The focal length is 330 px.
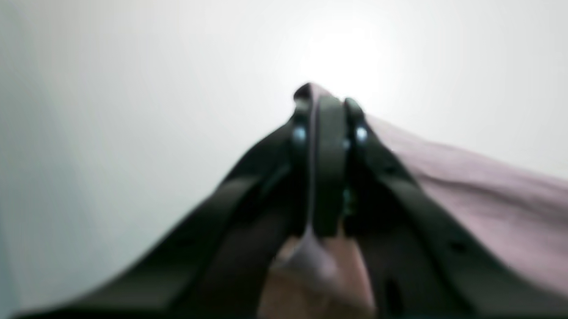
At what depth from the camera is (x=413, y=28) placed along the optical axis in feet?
0.705

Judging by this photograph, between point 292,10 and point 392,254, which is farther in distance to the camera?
point 292,10

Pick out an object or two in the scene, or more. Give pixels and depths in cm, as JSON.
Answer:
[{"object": "mauve fabric", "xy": [532, 210], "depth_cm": 17.4}, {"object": "bright table", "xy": [106, 69], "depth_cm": 23.1}]

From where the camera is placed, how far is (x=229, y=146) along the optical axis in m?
0.212

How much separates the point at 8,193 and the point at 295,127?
210 mm

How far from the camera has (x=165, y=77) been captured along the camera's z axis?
0.739 feet

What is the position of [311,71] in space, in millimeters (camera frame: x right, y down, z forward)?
(19, -58, 216)

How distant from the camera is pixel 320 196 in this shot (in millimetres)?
99

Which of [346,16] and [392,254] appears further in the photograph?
[346,16]

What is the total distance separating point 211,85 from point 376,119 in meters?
0.110

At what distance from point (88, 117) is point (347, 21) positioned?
0.181 metres

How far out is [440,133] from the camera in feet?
0.654

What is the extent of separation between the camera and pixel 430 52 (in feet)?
0.691

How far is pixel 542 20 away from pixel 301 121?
0.219 meters

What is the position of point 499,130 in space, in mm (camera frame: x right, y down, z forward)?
(136, -18, 196)

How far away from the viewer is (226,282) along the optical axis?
2.65 inches

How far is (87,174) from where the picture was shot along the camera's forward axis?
218 millimetres
